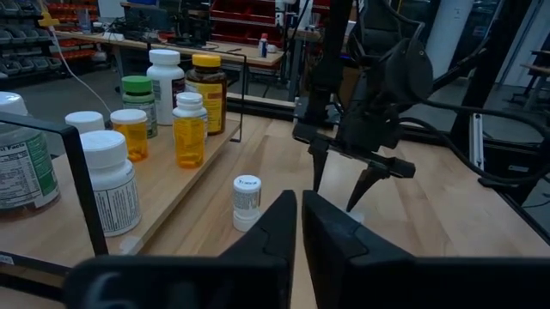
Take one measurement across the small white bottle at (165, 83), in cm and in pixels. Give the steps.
Actual span ≈ 13.3 cm
Opposite edges: (165, 50), (165, 124)
Apparent span = 124 - 50 = 74 px
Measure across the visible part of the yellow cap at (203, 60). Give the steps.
Actual span ≈ 4.6 cm
Opposite edges: (192, 59), (220, 62)
Apparent span = sqrt((220 - 192)^2 + (62 - 59)^2) = 28 px
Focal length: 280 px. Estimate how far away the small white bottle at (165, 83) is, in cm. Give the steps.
Depth = focal length * actual span / apparent span = 280 * 13.3 / 74 = 50.3 cm
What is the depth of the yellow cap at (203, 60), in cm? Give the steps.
Depth = focal length * actual span / apparent span = 280 * 4.6 / 28 = 46.0 cm
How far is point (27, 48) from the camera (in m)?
3.463
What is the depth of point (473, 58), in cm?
61.9
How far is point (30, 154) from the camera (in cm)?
26.4
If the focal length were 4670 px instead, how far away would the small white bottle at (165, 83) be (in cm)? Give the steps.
Depth = focal length * actual span / apparent span = 4670 * 13.3 / 74 = 839.3 cm
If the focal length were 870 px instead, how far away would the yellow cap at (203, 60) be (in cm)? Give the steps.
Depth = focal length * actual span / apparent span = 870 * 4.6 / 28 = 142.9 cm
